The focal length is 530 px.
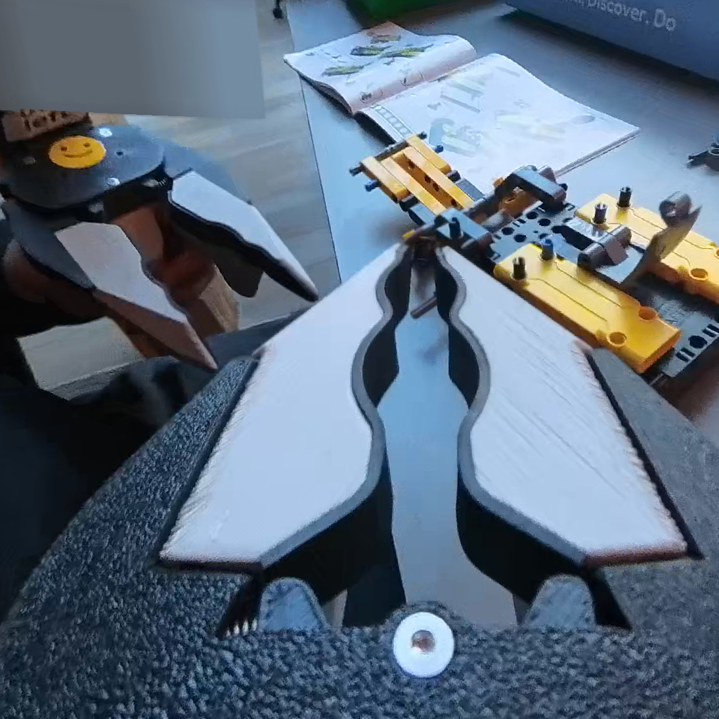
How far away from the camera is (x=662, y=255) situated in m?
0.177

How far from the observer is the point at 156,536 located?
0.236 ft

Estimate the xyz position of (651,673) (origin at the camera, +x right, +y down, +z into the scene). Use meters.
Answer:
(0.028, 0.029, 0.050)

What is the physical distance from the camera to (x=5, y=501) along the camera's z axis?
9.93 inches

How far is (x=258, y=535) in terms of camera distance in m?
0.071

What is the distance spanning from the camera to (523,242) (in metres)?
0.229

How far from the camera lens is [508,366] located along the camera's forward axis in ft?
0.299

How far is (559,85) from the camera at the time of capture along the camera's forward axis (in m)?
0.371

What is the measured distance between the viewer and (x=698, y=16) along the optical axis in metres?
0.295

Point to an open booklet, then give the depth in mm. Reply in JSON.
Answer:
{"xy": [480, 99], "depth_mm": 371}

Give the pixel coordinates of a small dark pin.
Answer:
[415,263]

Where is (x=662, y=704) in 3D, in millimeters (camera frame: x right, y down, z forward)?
(28, 31, 48)
